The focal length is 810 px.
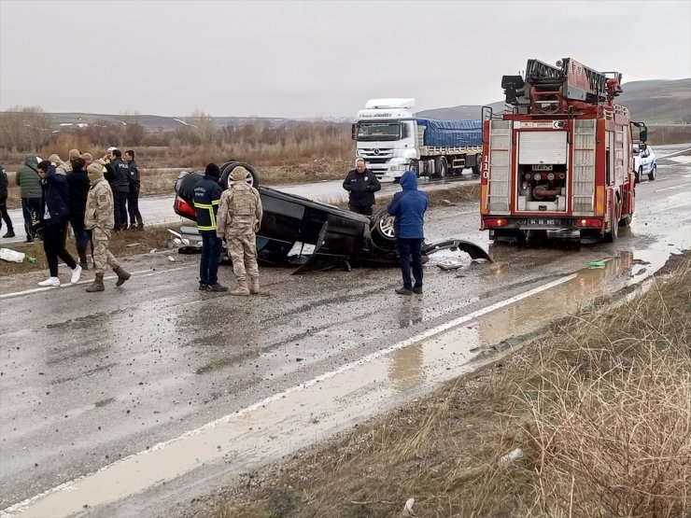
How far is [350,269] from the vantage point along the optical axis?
496 inches

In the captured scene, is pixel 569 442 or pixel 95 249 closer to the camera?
pixel 569 442

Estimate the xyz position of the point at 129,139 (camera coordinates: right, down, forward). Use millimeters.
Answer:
(-18763, -10374, 70500)

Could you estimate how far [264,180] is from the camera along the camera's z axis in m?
34.4

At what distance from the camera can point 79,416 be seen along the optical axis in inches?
241

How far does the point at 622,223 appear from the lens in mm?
18234

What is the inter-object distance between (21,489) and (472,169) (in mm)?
36539

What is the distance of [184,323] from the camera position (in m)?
9.08

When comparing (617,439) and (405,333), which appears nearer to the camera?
(617,439)

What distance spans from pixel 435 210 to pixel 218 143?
42.9 metres

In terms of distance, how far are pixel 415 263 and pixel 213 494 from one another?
6413 mm

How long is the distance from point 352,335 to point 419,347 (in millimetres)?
832

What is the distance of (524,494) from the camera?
4137 mm

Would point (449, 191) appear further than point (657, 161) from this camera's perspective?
No

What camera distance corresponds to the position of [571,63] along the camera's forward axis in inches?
585

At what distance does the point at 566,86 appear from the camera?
14664mm

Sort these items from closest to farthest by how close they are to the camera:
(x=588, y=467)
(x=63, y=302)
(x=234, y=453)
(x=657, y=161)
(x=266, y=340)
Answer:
(x=588, y=467), (x=234, y=453), (x=266, y=340), (x=63, y=302), (x=657, y=161)

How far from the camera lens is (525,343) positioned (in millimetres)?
8109

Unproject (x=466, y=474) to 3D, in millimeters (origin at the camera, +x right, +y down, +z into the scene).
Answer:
(657, 1172, 4414)

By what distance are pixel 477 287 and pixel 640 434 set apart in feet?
24.4

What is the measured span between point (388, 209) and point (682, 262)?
4.86 meters

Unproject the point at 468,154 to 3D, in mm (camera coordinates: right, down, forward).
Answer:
(5919, -5042, 39156)

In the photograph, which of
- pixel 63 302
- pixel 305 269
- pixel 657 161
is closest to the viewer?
pixel 63 302
